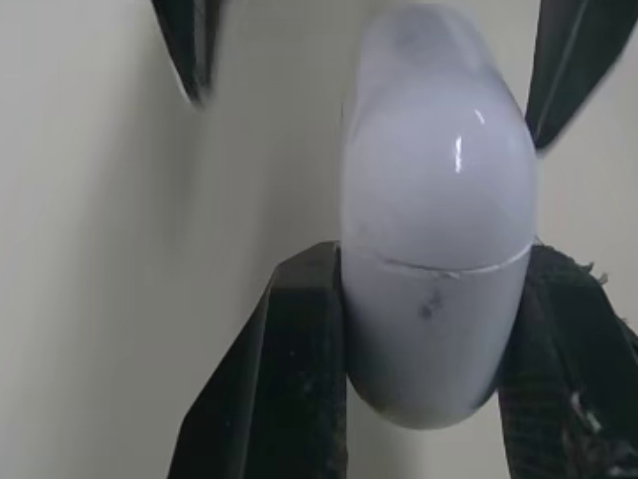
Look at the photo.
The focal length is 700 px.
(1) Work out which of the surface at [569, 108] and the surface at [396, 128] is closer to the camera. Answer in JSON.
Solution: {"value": "surface at [396, 128]"}
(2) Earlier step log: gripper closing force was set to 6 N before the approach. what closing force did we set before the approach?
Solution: The closing force was set to 6 N.
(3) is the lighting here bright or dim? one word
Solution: Dim
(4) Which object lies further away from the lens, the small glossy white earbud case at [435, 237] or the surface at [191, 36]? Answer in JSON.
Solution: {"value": "surface at [191, 36]"}
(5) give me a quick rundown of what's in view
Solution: A pale, glossy, rounded object with a seam and a dark smudge sits between two black gripper fingers. Two more dark pointed tips come in from the top edge. The background is a plain, greyish off-white surface with soft shadows.
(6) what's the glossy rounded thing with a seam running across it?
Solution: Looks like a small white plastic case
